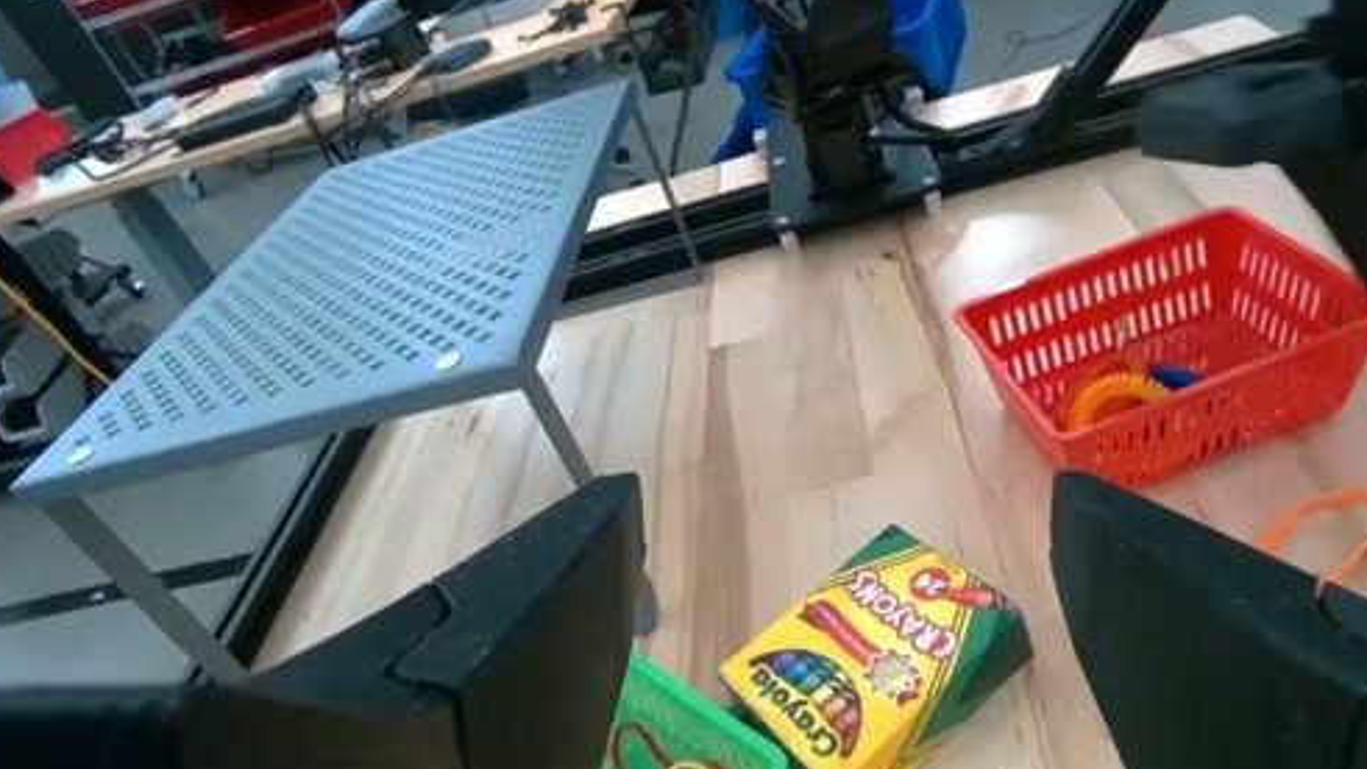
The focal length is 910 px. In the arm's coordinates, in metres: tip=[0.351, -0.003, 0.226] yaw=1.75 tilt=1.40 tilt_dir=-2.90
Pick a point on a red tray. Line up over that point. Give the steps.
Red tray: at (1229, 302)
Where the gripper would land: below the image
Offset right in the image ≈ 0.168 m
Offset up in the image ≈ 0.325 m
Image right, in the arm's axes = (cos(yaw), sin(yaw)) = (cos(1.75), sin(1.75)) = (-0.178, 0.984)
Image up, in the arm's axes = (-sin(yaw), cos(yaw)) = (-0.984, -0.178)
Move = offset right · image right + offset up · image up = 0.168 · (-0.178, 0.984) + 0.325 · (-0.984, -0.178) = (-0.350, 0.107) m
New position = tip + move = (0.351, -0.003) + (-0.350, 0.107) = (0.001, 0.104) m
Distance to move = √((-0.350)² + 0.107²) = 0.366 m
Lined up before the move (within 0.02 m)? 0.366 ≥ 0.02, so no
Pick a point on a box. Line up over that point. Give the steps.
Box: at (883, 658)
Where the gripper would land: below the image
Offset right in the image ≈ -0.031 m
Offset up in the image ≈ 0.147 m
Image right, in the arm's axes = (cos(yaw), sin(yaw)) = (cos(1.75), sin(1.75)) = (-0.178, 0.984)
Image up, in the arm's axes = (-sin(yaw), cos(yaw)) = (-0.984, -0.178)
Move = offset right · image right + offset up · image up = -0.031 · (-0.178, 0.984) + 0.147 · (-0.984, -0.178) = (-0.139, -0.057) m
New position = tip + move = (0.351, -0.003) + (-0.139, -0.057) = (0.212, -0.060) m
Distance to move = √((-0.139)² + (-0.057)²) = 0.150 m
Lined up before the move (within 0.02 m)? 0.150 ≥ 0.02, so no
